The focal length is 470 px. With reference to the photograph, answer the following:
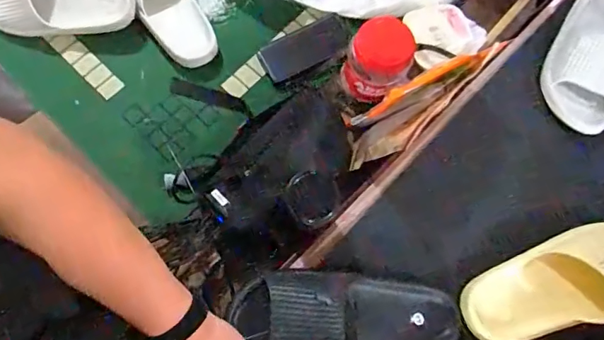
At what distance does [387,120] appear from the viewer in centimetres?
71.9

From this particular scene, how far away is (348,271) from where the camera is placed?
0.573m

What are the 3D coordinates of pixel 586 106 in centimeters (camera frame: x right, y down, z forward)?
(39.2, -8.8, 68.4)

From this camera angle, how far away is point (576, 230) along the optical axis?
631mm

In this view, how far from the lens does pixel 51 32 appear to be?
0.733 metres

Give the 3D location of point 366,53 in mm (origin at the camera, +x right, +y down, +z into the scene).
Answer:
(93, -173, 705)

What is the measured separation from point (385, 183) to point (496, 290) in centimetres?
18.7

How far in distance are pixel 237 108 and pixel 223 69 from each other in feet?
0.248

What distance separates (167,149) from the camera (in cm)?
72.8

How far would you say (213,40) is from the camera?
756 millimetres

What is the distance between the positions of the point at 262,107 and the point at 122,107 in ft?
0.756

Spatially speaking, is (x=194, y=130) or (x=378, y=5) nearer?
(x=194, y=130)

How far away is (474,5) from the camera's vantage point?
0.919m

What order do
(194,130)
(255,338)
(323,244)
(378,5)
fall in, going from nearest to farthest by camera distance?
(255,338)
(323,244)
(194,130)
(378,5)

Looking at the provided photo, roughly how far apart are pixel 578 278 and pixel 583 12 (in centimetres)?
38.3

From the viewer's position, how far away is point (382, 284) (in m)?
0.572

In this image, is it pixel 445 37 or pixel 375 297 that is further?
pixel 445 37

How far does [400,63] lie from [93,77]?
49.1 centimetres

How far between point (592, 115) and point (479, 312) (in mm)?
321

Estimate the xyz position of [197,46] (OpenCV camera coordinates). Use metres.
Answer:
(-0.172, -0.202, 0.751)

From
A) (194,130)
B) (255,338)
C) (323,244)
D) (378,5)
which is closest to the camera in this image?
(255,338)

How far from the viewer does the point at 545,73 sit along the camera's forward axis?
2.320ft

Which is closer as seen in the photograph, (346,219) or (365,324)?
(365,324)
